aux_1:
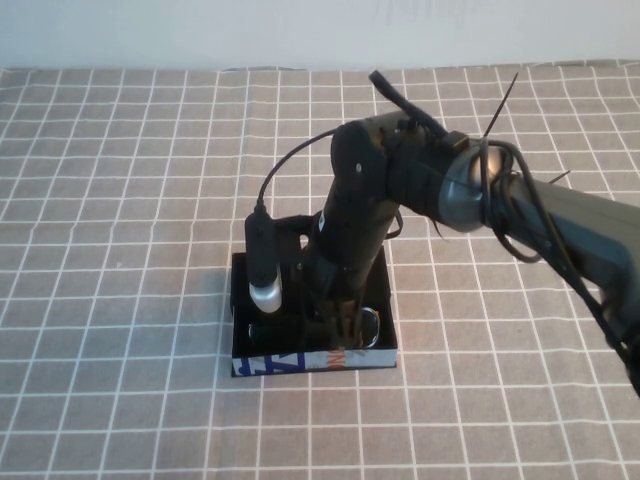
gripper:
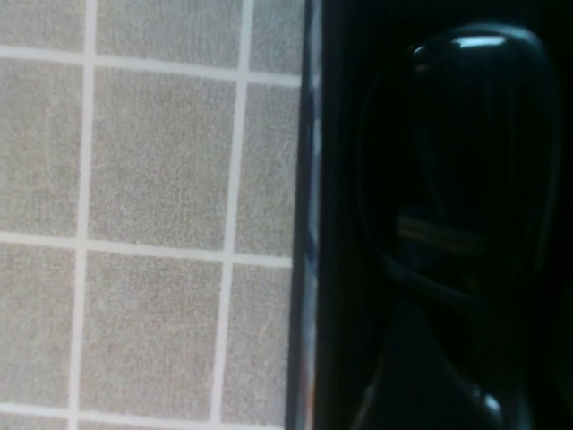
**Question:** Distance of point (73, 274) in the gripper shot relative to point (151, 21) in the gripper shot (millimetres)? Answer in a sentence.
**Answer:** Measured point to point, point (151, 21) in the gripper shot and point (73, 274) in the gripper shot are 69 millimeters apart.

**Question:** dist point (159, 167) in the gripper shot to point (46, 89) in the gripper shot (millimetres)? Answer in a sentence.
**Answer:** Point (159, 167) in the gripper shot and point (46, 89) in the gripper shot are 34 millimeters apart.

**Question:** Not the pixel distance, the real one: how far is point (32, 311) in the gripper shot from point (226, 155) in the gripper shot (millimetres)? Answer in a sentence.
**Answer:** Between point (32, 311) in the gripper shot and point (226, 155) in the gripper shot, the distance is 67 millimeters.

